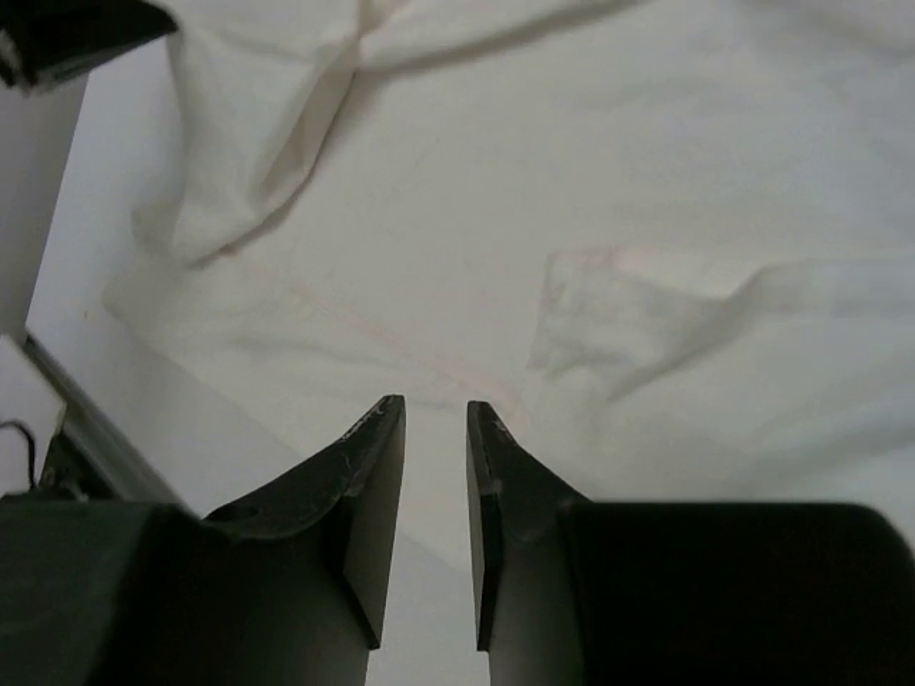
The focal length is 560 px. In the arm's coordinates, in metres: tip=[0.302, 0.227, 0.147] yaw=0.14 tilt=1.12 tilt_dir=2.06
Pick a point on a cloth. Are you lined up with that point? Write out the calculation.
Cloth: at (735, 129)
Where the gripper would land if lowered straight down: (609, 417)
Offset right in the image ~ 0.060 m
Offset up in the image ~ 0.122 m
Image right, in the arm's axes = (cos(yaw), sin(yaw)) = (cos(0.14), sin(0.14)) = (0.990, 0.140)
Image up, in the arm's axes = (-sin(yaw), cos(yaw)) = (-0.140, 0.990)
Move = offset right * image right + offset up * image up = 0.060 * (0.990, 0.140) + 0.122 * (-0.140, 0.990) = (0.042, 0.129) m
New position = tip + move = (0.302, 0.227) + (0.042, 0.129) = (0.344, 0.356) m
Length of the move = sqrt(0.042**2 + 0.129**2) = 0.136 m
Lined up (within 0.02 m)? 0.136 >= 0.02, so no
